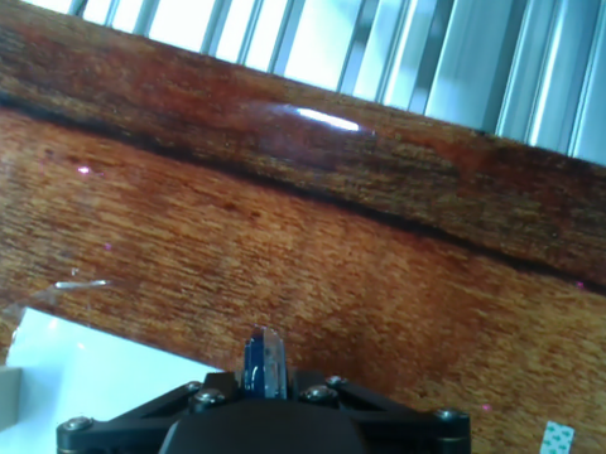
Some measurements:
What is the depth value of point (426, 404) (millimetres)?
Point (426, 404) sits 288 millimetres from the camera.
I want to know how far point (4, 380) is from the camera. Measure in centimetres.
In this image, the depth of point (4, 380) is roughly 27.2 centimetres.
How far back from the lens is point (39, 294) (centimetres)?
From where the picture was taken, point (39, 294) is about 29.5 centimetres away.
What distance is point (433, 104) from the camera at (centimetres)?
Measured from the camera, point (433, 104) is 31.1 centimetres away.
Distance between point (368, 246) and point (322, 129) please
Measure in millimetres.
distance from point (368, 246) to point (322, 129) is roughly 68 millimetres
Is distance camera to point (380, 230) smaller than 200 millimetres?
no
